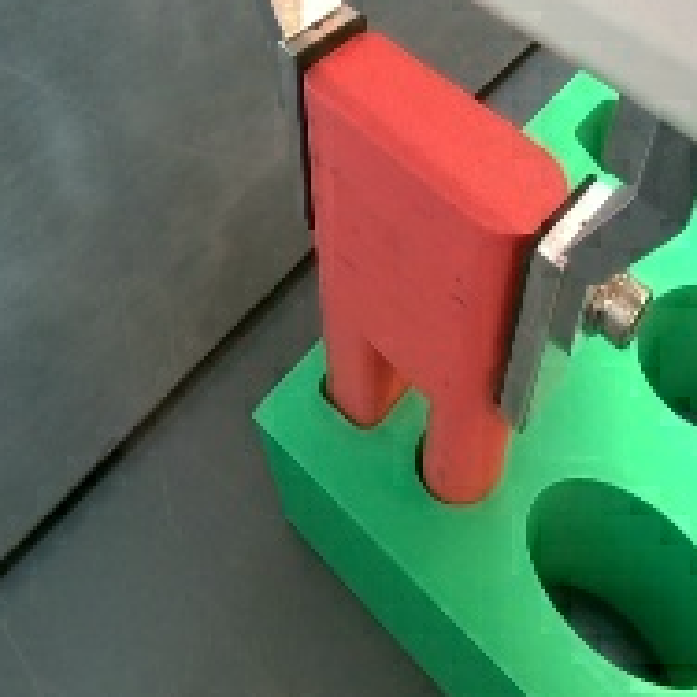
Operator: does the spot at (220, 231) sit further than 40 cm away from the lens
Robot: no
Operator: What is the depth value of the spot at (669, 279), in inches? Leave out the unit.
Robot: 8.1
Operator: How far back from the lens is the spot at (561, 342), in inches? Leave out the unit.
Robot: 4.6
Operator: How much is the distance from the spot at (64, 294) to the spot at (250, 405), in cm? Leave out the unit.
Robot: 8.6
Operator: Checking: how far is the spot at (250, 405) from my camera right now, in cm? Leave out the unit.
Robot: 27.1
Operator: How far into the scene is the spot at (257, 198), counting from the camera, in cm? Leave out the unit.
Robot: 30.1
